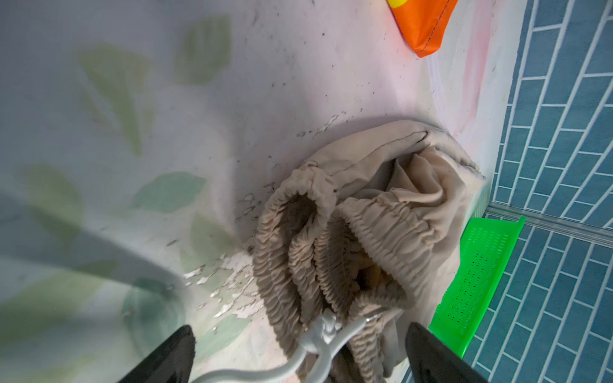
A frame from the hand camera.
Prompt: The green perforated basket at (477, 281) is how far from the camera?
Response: Roughly 53.9 cm from the viewpoint.

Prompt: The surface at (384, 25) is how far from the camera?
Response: Roughly 14.0 cm from the viewpoint.

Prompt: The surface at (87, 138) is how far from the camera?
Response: Roughly 6.7 cm from the viewpoint.

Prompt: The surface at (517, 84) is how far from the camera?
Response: Roughly 45.0 cm from the viewpoint.

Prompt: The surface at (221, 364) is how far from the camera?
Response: Roughly 13.6 cm from the viewpoint.

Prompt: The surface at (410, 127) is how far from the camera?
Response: Roughly 16.3 cm from the viewpoint.

